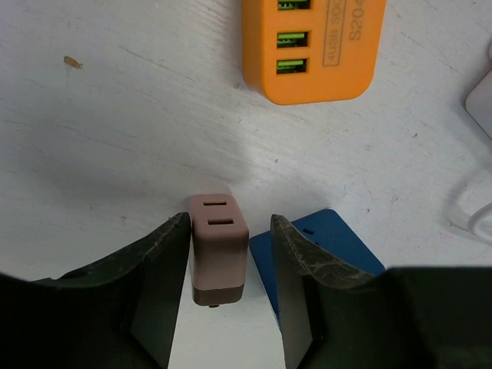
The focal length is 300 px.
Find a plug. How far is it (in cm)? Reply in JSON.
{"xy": [218, 250], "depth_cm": 14.0}
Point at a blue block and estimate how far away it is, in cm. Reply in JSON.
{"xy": [340, 237], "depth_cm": 17.0}
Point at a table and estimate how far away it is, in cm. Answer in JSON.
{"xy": [108, 131], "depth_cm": 14.2}
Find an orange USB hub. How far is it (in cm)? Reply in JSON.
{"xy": [311, 50], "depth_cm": 11.4}
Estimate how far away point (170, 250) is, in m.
0.110
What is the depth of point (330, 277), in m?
0.072
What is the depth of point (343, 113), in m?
0.164
